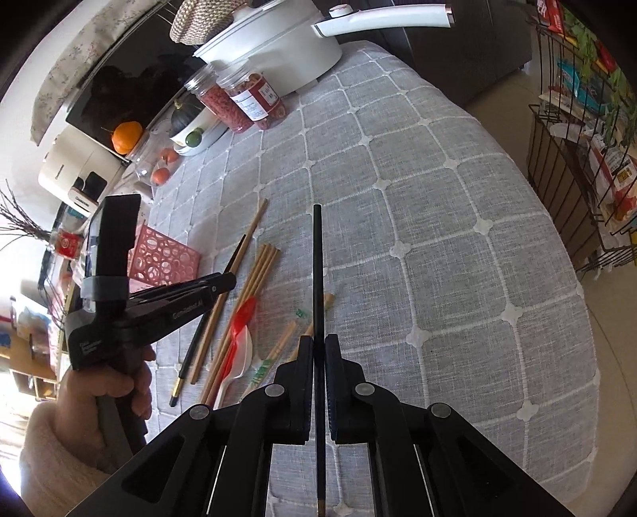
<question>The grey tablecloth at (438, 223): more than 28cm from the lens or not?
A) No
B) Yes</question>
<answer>A</answer>
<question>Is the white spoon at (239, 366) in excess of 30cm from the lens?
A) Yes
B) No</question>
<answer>B</answer>
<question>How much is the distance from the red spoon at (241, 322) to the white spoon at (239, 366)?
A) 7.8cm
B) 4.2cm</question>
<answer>B</answer>
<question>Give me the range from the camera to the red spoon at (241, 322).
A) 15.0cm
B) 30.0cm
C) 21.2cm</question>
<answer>C</answer>
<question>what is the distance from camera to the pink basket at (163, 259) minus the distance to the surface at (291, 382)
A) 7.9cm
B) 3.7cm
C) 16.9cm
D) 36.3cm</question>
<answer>C</answer>
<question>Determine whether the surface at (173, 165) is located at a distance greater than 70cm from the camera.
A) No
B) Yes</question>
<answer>A</answer>
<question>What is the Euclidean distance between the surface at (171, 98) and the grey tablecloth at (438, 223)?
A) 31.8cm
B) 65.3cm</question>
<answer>B</answer>
